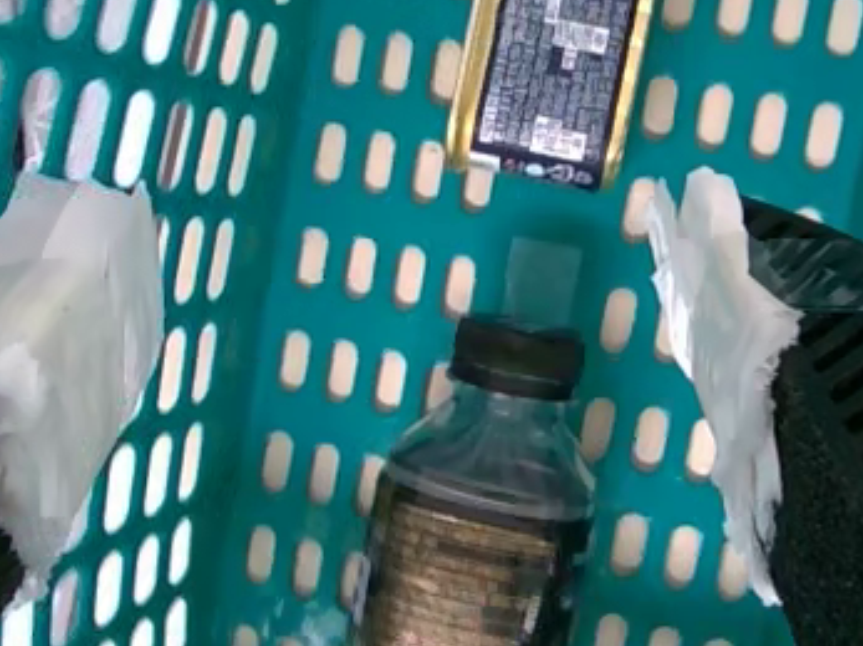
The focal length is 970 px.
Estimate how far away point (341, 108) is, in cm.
33.7
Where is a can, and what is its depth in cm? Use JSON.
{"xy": [563, 16], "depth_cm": 27.9}
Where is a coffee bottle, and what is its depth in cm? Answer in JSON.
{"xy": [463, 597], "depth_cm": 26.1}
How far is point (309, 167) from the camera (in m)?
0.339
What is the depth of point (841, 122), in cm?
31.2
